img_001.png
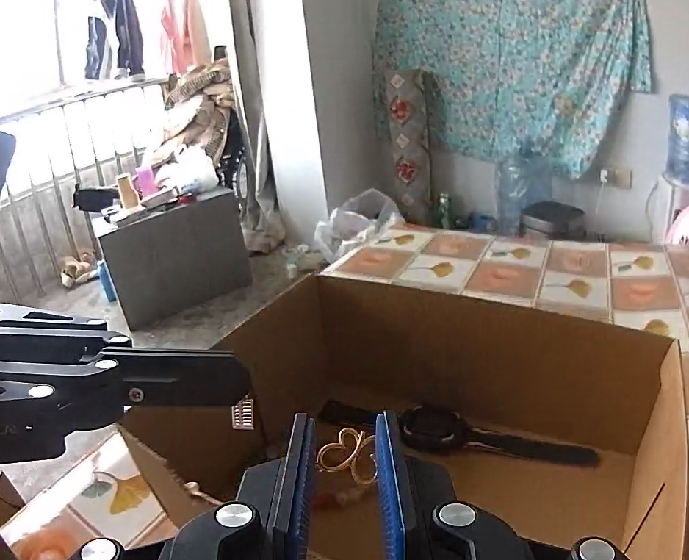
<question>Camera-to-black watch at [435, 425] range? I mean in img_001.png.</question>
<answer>around 0.32 meters</answer>
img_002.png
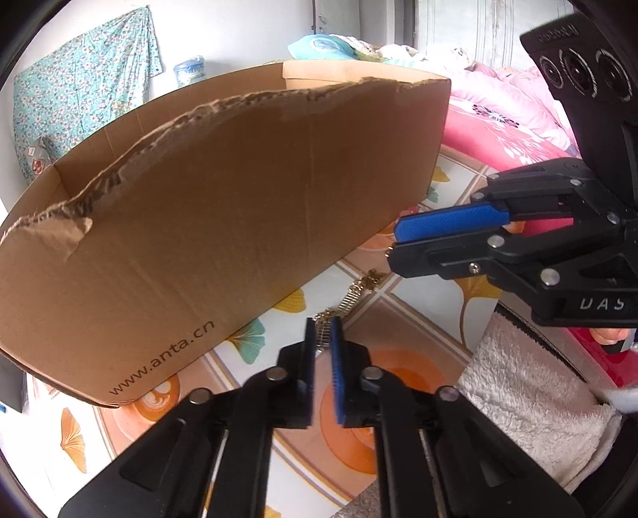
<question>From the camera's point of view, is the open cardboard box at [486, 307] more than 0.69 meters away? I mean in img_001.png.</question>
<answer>nope</answer>
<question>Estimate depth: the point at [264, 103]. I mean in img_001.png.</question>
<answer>around 1.89 meters</answer>
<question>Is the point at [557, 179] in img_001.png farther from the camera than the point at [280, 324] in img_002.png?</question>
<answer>yep</answer>
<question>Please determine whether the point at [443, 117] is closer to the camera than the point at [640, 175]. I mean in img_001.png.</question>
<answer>nope</answer>
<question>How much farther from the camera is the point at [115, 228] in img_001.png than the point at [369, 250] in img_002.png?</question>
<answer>1.28 meters</answer>
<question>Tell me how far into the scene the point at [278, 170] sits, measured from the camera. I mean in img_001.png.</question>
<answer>around 2.01 meters</answer>
